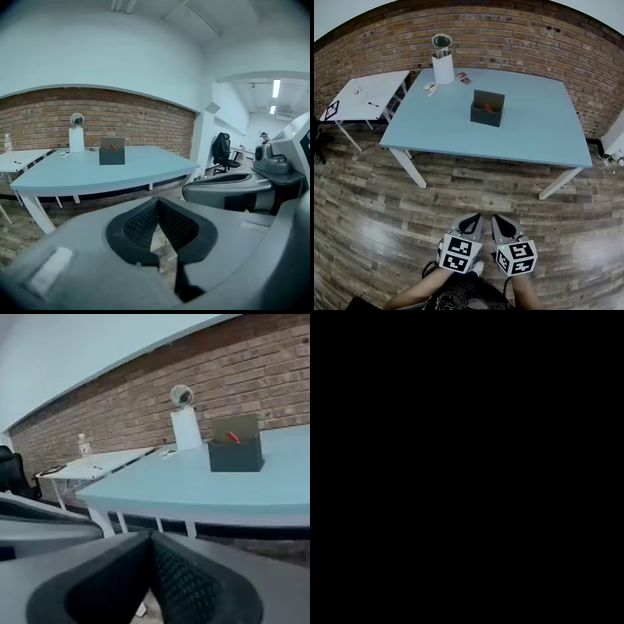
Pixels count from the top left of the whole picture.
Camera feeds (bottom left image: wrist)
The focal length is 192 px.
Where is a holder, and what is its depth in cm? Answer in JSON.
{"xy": [236, 448], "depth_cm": 53.0}
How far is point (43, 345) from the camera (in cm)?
177.7
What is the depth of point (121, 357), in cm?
125.9
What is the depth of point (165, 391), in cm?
126.9
